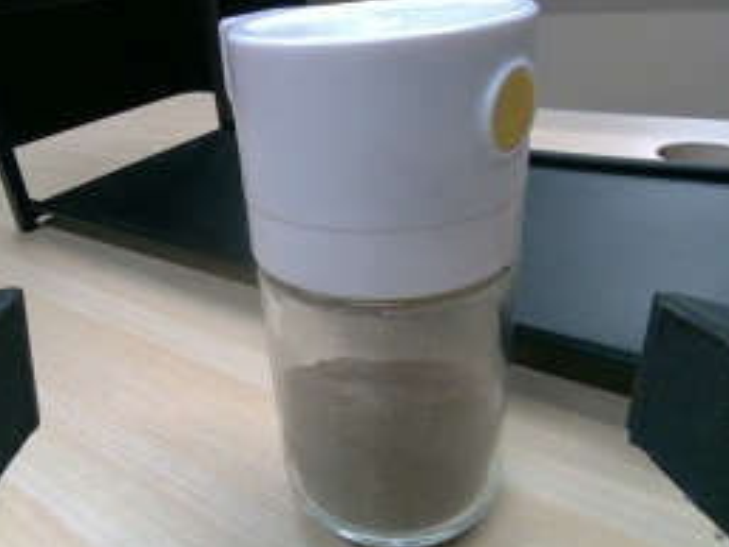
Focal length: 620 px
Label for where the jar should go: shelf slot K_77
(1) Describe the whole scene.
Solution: A clear glass jar with a white plastic top and a yellow button stands on a light wooden table, partly filled with greyish-brown powder. Dark gripper jaws show at the left and right edges. Behind the jar are a black stand-like structure and a grey panel with dark edges.
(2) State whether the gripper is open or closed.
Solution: Open
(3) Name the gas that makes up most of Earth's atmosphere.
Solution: Nitrogen
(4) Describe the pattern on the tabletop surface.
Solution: Light wood grain
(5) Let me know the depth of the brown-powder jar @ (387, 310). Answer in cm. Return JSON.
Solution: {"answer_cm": 13.0}
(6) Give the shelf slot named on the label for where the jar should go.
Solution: The jar should go in shelf slot K_77.
